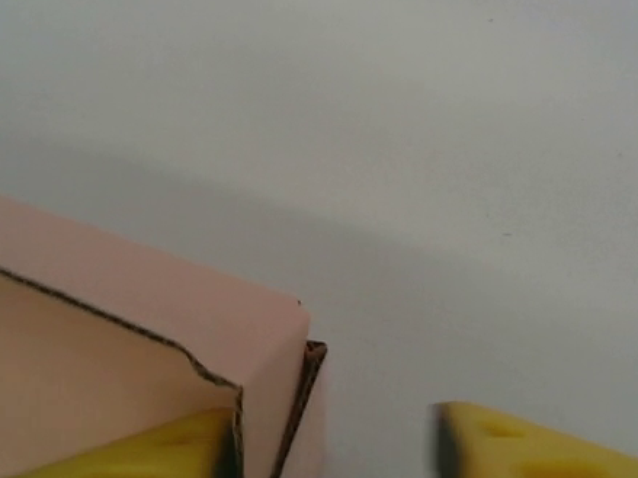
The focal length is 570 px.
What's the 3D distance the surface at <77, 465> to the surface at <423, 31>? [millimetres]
265mm
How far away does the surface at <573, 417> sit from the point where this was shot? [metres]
0.20m
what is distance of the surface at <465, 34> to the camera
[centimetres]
28cm
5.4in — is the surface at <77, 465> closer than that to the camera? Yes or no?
Yes
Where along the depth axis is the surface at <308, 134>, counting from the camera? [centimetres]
26cm
